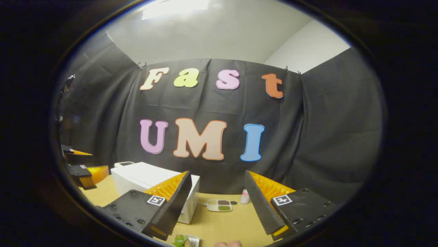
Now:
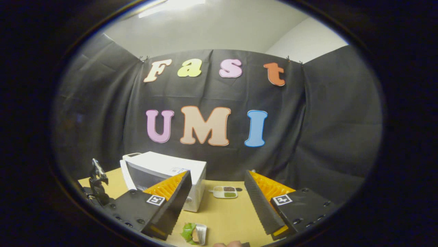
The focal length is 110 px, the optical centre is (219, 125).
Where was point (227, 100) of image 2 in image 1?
[223, 113]
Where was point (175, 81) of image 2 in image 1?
[170, 91]
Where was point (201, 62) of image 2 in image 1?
[198, 72]
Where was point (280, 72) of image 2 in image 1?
[278, 84]
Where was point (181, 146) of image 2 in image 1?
[174, 159]
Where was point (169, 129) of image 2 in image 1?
[162, 141]
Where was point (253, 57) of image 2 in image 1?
[251, 67]
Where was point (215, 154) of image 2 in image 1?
[209, 168]
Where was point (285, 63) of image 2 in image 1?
[283, 73]
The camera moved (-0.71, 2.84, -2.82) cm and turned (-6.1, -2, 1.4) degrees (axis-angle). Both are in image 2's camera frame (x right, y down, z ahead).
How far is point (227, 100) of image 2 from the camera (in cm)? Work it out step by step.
Match in image 1: (223, 113)
Lens distortion: small
Without the rotation = (223, 113) rotated by (6.1, 2, -1.4) degrees = (227, 101)
Parallax in y = 101 - 100 = 1 px, too small to triangulate
Depth by eye ≈ 85.3 cm
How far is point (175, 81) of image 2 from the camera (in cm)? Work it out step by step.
Match in image 1: (170, 91)
Lens distortion: too large to triangulate
Depth by eye ≈ 86.4 cm
